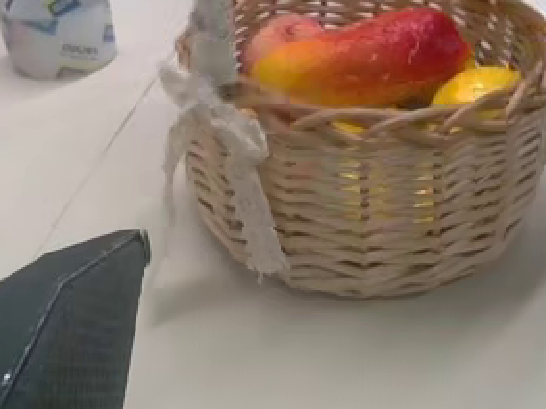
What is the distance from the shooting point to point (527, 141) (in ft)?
1.137

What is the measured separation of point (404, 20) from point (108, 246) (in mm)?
336

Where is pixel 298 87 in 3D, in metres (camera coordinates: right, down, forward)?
(0.014, -0.060, 0.389)

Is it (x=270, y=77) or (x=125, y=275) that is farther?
(x=270, y=77)

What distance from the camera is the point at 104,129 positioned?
565 mm

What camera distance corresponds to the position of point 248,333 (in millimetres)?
373

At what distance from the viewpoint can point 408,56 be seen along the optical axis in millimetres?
388

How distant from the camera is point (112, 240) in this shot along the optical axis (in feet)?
0.310

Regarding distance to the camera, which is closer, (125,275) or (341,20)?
(125,275)

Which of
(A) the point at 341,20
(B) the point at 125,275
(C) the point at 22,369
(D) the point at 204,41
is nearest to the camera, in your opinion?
(C) the point at 22,369

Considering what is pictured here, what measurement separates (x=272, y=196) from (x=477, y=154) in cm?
9.4

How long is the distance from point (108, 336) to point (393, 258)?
28.5 centimetres

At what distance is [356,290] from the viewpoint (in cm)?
37.7

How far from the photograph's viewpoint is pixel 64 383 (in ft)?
0.239

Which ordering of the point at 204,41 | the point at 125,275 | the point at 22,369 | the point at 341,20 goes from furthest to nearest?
the point at 341,20 → the point at 204,41 → the point at 125,275 → the point at 22,369

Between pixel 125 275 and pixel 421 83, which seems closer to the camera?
pixel 125 275

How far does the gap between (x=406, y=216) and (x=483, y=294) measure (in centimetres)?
7.8

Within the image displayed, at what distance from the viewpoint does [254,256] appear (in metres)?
0.364

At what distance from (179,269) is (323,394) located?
0.383ft

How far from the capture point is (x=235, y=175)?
334 mm

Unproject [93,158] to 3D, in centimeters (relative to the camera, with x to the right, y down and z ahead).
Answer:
(-12.3, -3.2, 53.2)

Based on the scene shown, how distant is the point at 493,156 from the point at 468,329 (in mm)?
89

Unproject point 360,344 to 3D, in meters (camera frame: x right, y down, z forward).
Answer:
(0.042, 0.067, 0.364)
